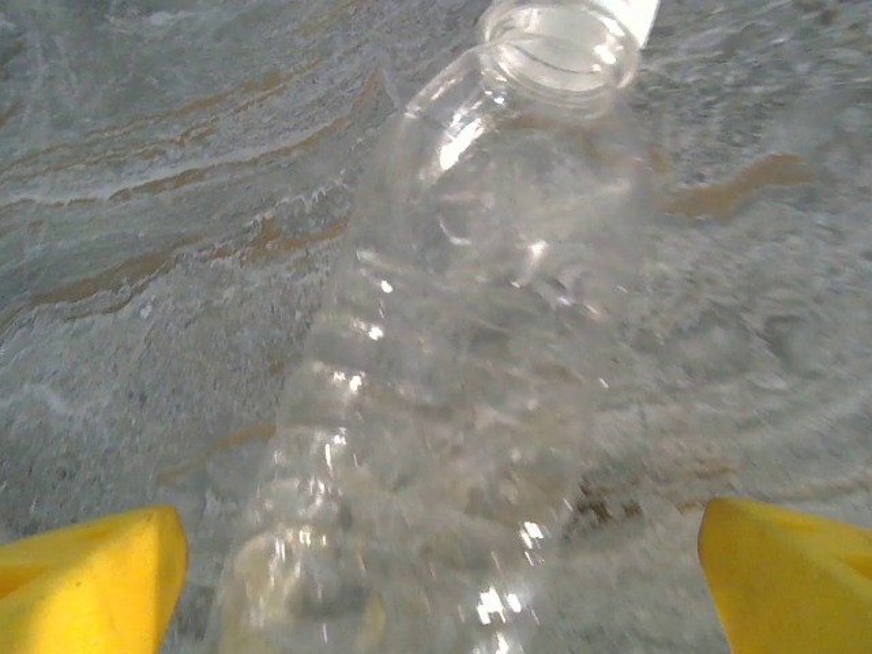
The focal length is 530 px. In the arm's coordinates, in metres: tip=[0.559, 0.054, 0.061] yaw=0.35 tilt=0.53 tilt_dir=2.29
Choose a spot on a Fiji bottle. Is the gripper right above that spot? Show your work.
Fiji bottle: at (410, 510)
Spot straight below the gripper: (474, 481)
Error right in the image ≈ -0.017 m
Error up in the image ≈ -0.008 m
Image right, in the arm's axes = (cos(yaw), sin(yaw)) = (cos(0.35), sin(0.35)) = (0.939, 0.343)
Image up, in the arm's axes = (-sin(yaw), cos(yaw)) = (-0.343, 0.939)
Move = error right · image right + error up · image up = -0.017 · (0.939, 0.343) + (-0.008) · (-0.343, 0.939) = (-0.013, -0.013) m
Target = tip + move = (0.559, 0.054) + (-0.013, -0.013) = (0.546, 0.041) m
Distance to move = √((-0.013)² + (-0.013)²) = 0.018 m
Lined up (within 0.02 m)? 0.018 < 0.02, so yes
